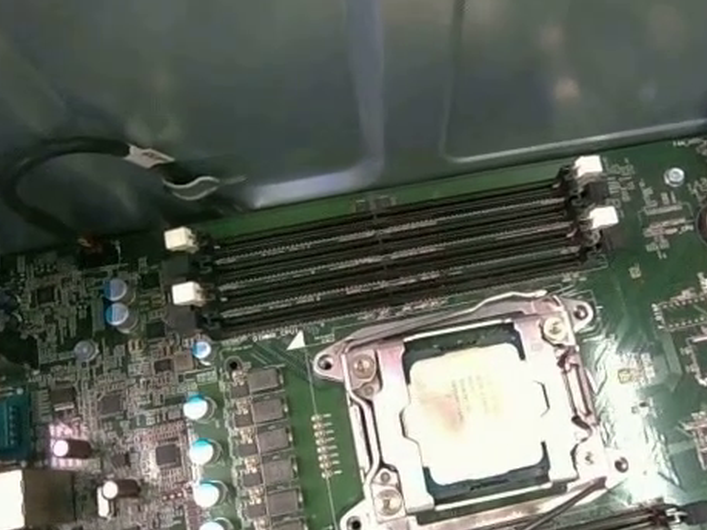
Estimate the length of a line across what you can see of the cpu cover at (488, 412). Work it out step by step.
Real span ≈ 8.4 cm
Endpoints: (356, 442), (592, 390)
Span in the image = √((592 − 356)² + (442 − 390)²) = 242 px
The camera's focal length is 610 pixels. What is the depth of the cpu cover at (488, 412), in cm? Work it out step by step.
Depth = focal length × real span / span in the image = 610 × 8.4 / 242 = 21.2 cm
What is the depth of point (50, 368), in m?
0.212
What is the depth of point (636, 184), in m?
0.240
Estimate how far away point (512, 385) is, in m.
0.211
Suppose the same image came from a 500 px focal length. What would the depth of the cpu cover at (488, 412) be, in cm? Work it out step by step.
Depth = focal length × real span / span in the image = 500 × 8.4 / 242 = 17.4 cm
